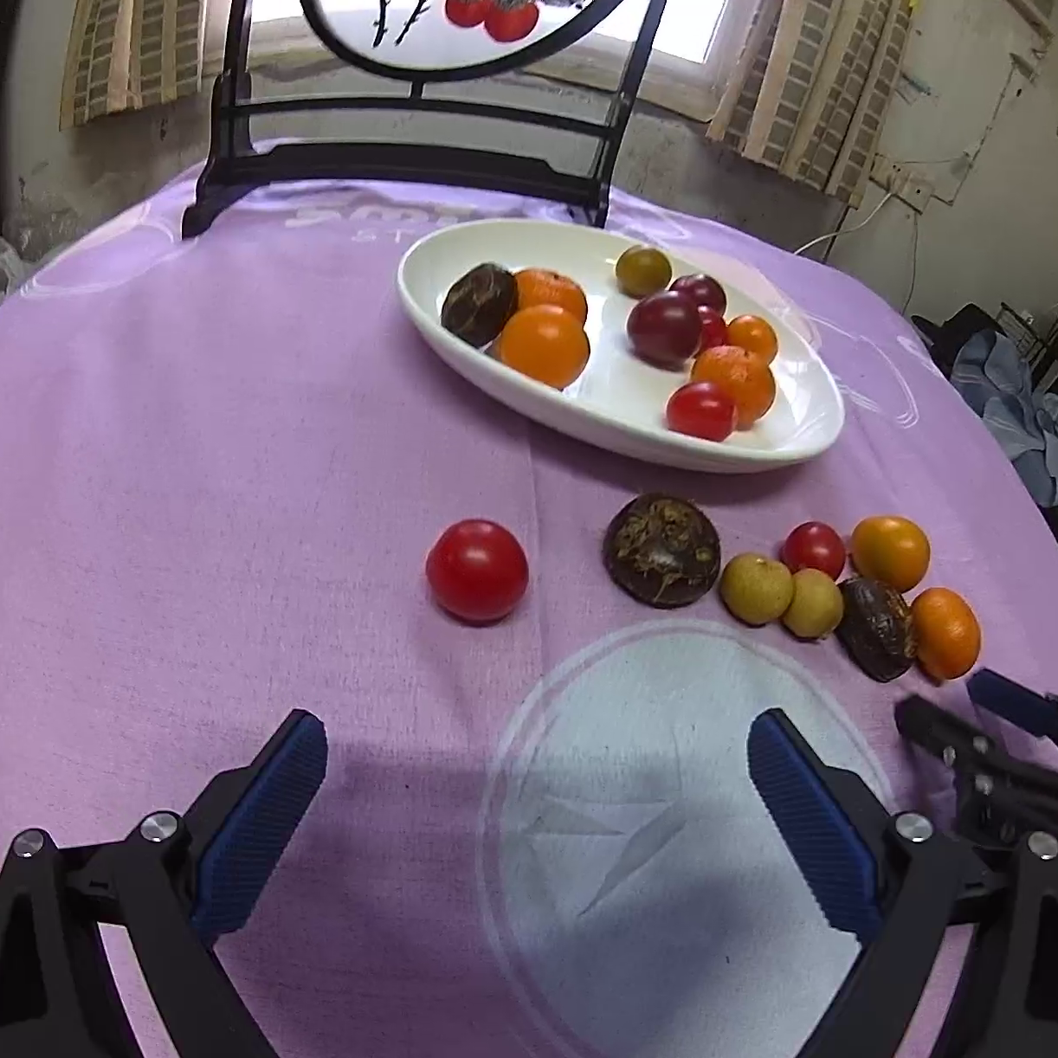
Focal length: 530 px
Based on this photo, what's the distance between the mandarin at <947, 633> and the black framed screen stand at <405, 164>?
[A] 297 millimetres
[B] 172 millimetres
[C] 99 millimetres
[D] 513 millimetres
D
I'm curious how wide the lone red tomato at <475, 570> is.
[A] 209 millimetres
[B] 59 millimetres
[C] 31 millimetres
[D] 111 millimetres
C
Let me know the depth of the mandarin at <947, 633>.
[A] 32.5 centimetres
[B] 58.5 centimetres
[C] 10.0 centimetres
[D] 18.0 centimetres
D
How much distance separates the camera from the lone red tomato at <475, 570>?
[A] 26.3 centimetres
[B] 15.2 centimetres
B
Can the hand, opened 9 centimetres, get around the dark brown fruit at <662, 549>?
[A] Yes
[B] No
A
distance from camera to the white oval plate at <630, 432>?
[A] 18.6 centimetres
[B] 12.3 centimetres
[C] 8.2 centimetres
A
